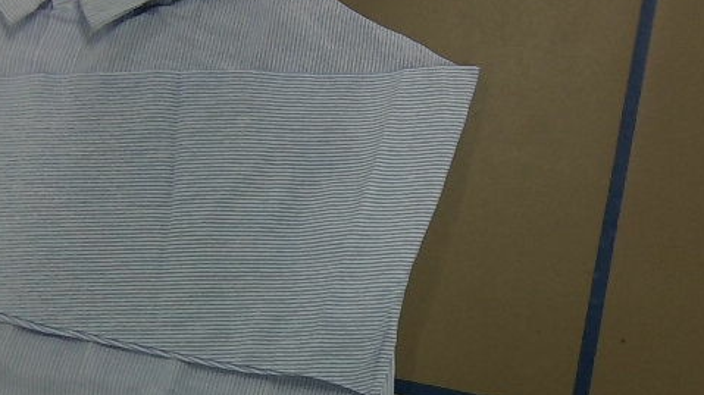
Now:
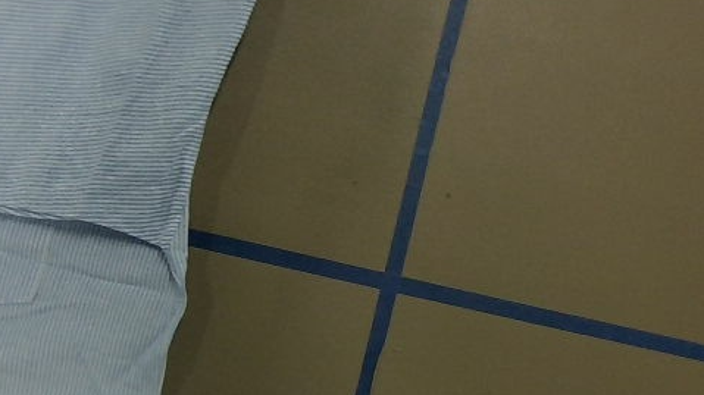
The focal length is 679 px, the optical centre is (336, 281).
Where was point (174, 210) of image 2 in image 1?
[381, 363]
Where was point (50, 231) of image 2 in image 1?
[268, 384]
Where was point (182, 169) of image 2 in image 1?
[389, 326]
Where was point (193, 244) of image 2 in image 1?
[398, 392]
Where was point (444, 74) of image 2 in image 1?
[611, 233]
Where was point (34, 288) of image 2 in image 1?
out of view
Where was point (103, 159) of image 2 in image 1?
[316, 318]
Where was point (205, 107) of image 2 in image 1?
[404, 270]
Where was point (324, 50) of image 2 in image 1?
[504, 216]
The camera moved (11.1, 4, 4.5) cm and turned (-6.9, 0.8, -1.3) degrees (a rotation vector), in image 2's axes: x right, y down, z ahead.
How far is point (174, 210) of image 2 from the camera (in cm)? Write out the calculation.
In image 1: (381, 363)
Lens distortion: small
Corrected for the turn = (381, 363) rotated by (6.9, -0.8, 1.3) degrees = (370, 282)
Parallax in x = 370 - 174 = 196 px
Pixels from centre = 370 - 336 = 34 px
Depth = (focal length · move right - pixels from centre · move ahead) / parallax = (679 · 11.1 - 34 · 4.5) / 196 = (7536.9 - 153) / 196 = 7383.9 / 196 = 37.7 cm
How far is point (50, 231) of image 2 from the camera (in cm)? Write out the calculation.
In image 1: (268, 384)
Lens distortion: small
Corrected for the turn = (268, 384) rotated by (6.9, -0.8, 1.3) degrees = (258, 300)
Parallax in x = 258 - 50 = 208 px
Pixels from centre = 258 - 336 = -78 px
Depth = (focal length · move right - pixels from centre · move ahead) / parallax = (679 · 11.1 - (-78) · 4.5) / 208 = (7536.9 - (-351)) / 208 = 7887.9 / 208 = 37.9 cm
